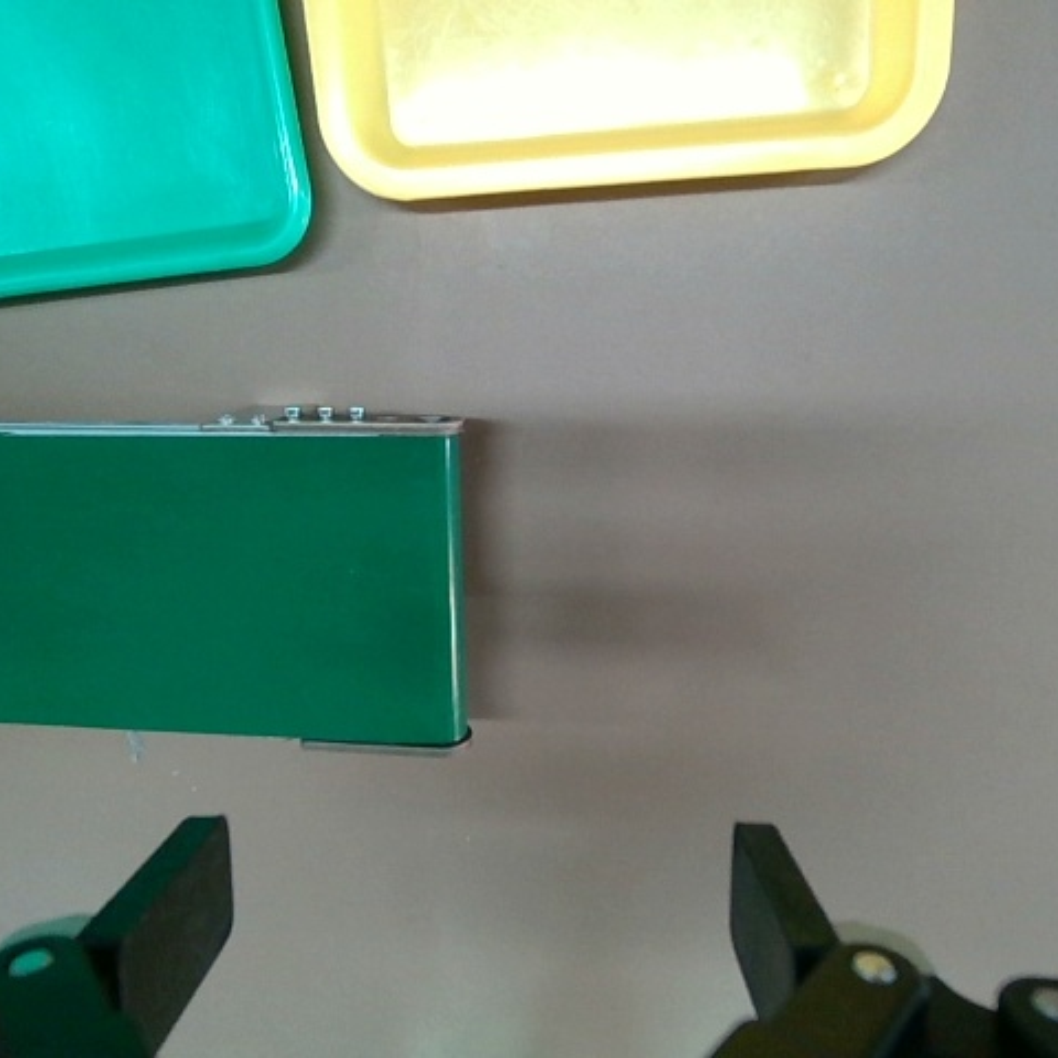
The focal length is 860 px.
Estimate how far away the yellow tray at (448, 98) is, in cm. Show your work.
True span ~ 26.0 cm
Edges: (318, 100), (937, 100)
Span in pixels = 937 - 318 = 619 px
Depth = focal length * true span / span in pixels = 860 * 26.0 / 619 = 36.1 cm
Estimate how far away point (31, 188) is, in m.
0.416
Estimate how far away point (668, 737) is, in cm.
46.9
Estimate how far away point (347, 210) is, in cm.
40.6
